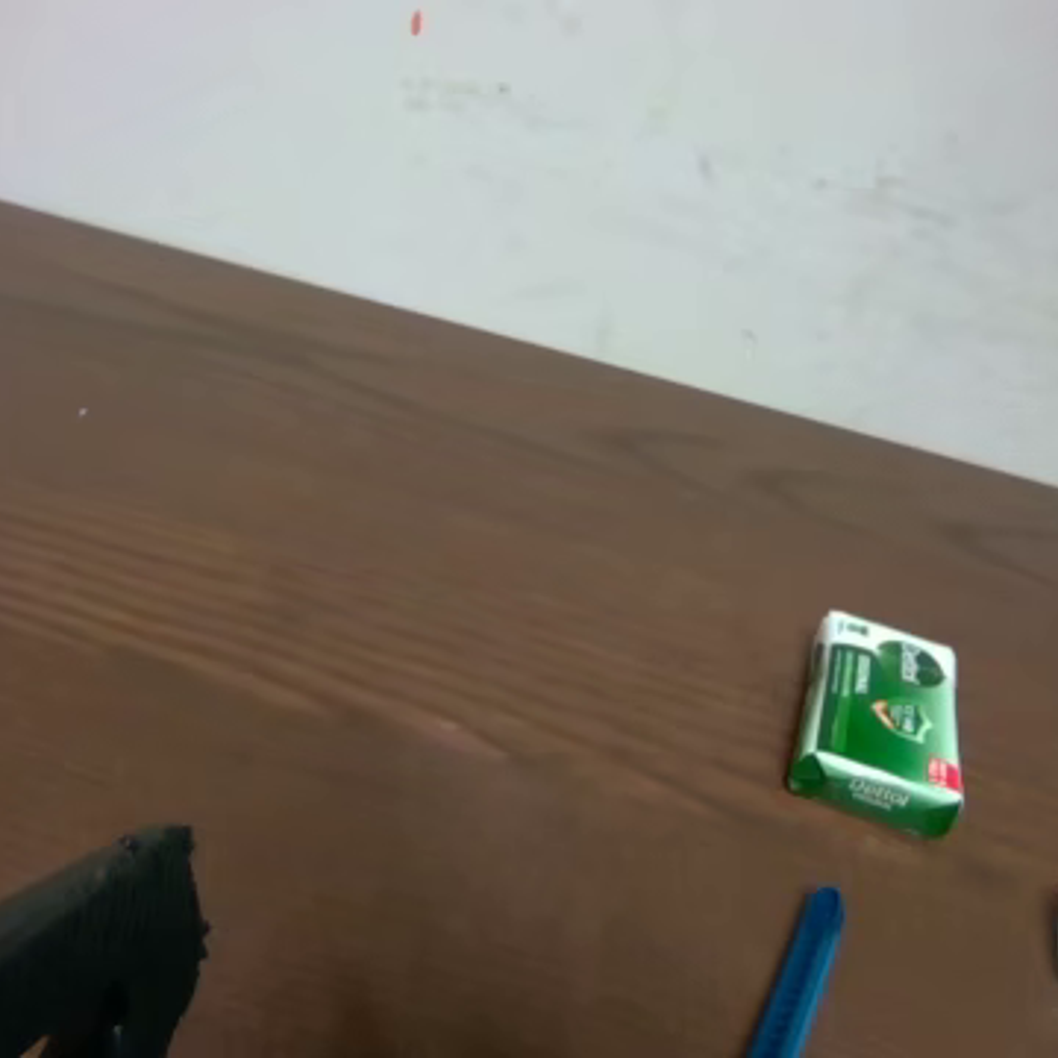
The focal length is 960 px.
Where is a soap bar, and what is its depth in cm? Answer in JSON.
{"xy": [874, 753], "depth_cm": 33.1}
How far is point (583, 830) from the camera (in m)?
0.307
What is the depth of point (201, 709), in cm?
31.1
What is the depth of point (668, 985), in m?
0.269
